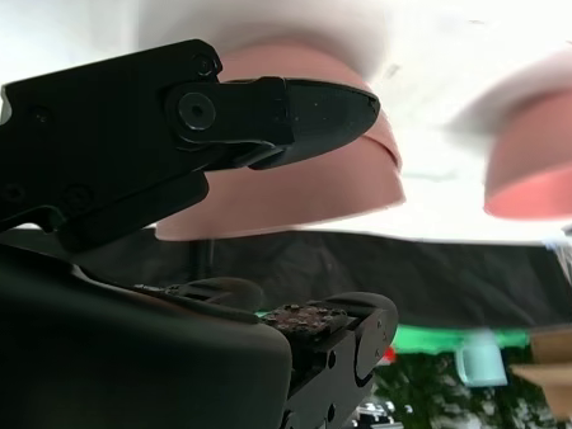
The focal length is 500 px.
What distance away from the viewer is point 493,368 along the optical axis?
88.4 cm

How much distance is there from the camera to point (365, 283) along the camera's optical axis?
82.7cm

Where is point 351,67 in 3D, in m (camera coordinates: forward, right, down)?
(0.275, 0.036, -0.081)

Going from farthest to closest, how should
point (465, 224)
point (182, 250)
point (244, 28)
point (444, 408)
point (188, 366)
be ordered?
point (444, 408) > point (182, 250) > point (465, 224) > point (244, 28) > point (188, 366)

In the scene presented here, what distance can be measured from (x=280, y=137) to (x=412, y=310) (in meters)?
0.776

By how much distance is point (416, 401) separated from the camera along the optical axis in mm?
3343

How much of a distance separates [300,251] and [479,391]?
312.4 cm

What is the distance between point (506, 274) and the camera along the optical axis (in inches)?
33.78

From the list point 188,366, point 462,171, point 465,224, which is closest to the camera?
point 188,366

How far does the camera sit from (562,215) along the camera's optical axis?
0.344 meters

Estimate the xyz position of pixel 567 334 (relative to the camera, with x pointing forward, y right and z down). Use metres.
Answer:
(1.708, 0.982, 0.419)

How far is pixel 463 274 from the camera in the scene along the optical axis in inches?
33.50

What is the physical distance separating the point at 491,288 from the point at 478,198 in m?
0.385

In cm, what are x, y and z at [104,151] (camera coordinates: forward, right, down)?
(8.3, -3.0, -1.0)

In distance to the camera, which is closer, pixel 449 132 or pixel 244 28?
pixel 244 28

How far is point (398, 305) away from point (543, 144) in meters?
0.592

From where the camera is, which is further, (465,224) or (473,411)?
(473,411)

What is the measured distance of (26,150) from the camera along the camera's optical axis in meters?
0.075

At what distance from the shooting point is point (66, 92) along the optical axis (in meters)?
0.079

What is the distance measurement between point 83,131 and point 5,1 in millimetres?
170

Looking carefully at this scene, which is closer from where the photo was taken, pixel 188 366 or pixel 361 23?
pixel 188 366

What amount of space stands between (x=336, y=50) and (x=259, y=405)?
0.702 feet

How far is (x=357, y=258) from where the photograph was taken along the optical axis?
2.733ft
